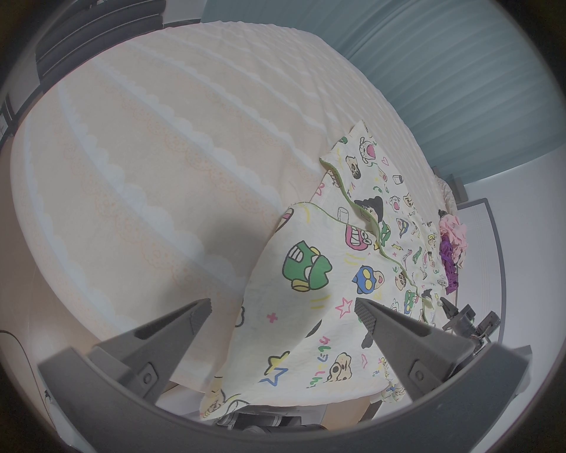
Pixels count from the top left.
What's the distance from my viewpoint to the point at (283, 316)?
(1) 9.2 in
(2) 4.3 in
2
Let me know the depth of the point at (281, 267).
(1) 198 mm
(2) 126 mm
2
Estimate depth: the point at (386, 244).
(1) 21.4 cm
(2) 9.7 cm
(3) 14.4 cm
1
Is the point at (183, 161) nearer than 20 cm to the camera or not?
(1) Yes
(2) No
1
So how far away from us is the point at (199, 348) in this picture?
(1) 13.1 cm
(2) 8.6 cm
2
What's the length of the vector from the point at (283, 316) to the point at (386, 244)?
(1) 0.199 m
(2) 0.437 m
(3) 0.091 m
1
